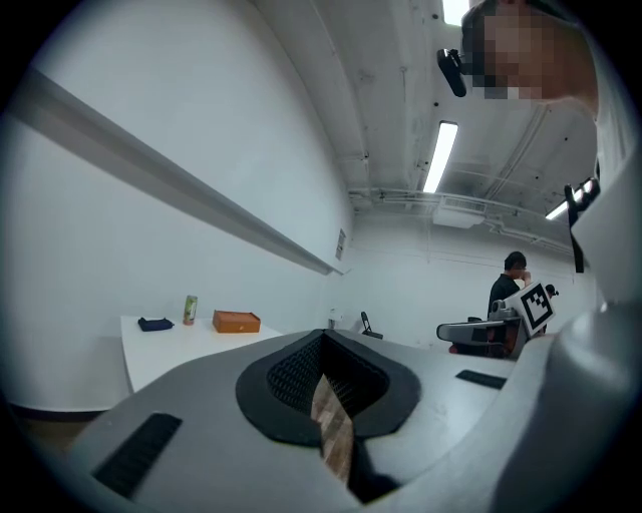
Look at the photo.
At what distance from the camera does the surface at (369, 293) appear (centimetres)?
It's 303.5 cm away.
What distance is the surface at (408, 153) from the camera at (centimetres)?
I'd estimate 191.2 cm.
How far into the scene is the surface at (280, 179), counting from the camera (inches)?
45.0 in.
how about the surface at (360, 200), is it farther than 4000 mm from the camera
No.
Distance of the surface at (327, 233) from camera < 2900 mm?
Yes.
